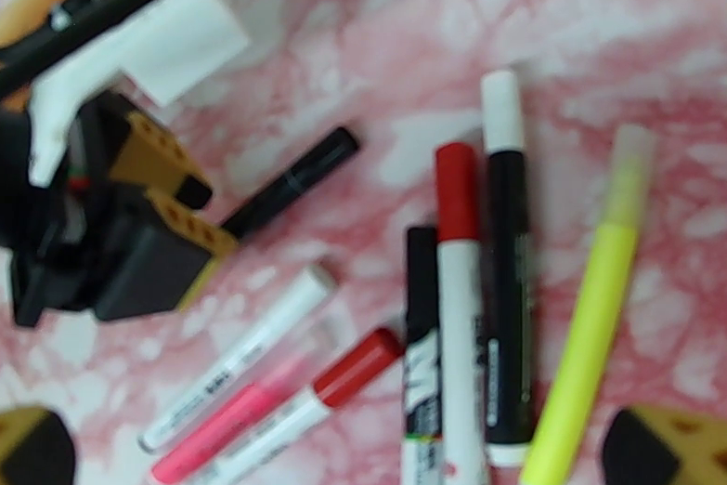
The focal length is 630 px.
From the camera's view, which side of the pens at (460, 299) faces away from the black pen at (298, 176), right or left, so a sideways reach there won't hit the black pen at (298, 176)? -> right
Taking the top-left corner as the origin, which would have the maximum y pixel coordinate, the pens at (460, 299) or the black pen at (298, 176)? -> the pens
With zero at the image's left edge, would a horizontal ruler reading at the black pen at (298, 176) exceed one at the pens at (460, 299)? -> no
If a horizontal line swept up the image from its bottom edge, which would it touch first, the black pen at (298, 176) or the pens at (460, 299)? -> the pens
